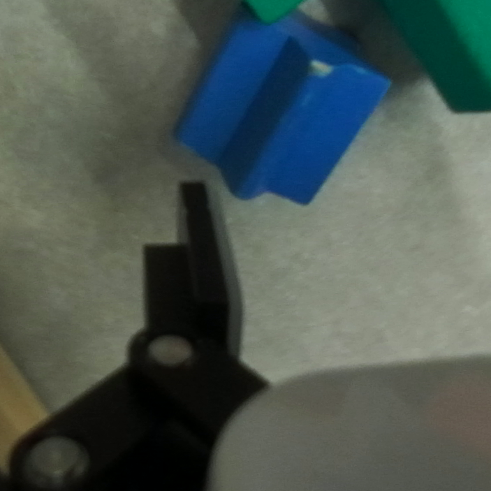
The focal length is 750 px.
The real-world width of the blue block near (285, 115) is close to 4.0 cm.
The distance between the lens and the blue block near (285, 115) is 17.9 cm.
